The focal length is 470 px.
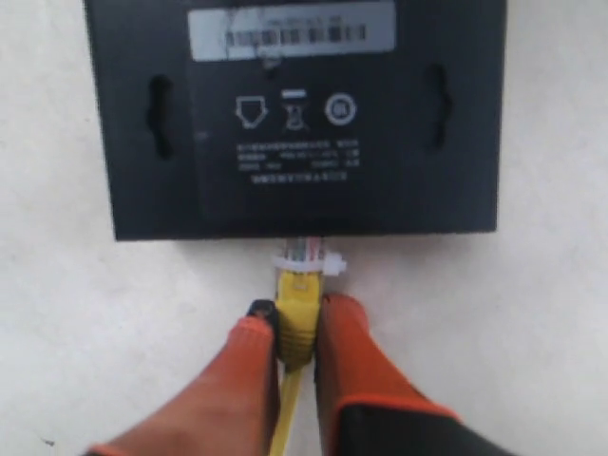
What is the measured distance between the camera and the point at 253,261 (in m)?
0.131

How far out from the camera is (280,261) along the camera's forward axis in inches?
4.48

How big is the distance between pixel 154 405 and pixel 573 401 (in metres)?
0.124

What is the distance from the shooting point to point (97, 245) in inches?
5.21

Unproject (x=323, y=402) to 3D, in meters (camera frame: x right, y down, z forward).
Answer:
(0.005, 0.043, 0.105)

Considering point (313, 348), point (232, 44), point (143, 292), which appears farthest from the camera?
point (143, 292)

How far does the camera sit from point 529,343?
0.134 metres

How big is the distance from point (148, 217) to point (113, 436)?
8.9 centimetres

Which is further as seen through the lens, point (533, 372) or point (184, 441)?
point (533, 372)

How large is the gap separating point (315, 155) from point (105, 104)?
4.3cm

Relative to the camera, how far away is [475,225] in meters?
0.097

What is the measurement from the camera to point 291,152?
0.094 metres

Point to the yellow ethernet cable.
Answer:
(295, 303)

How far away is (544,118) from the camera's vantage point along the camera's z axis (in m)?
0.119

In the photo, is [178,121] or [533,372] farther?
[533,372]

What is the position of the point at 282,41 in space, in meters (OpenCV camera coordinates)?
(-0.004, -0.032, 0.089)

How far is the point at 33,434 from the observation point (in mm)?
148

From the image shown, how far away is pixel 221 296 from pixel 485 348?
0.252 feet
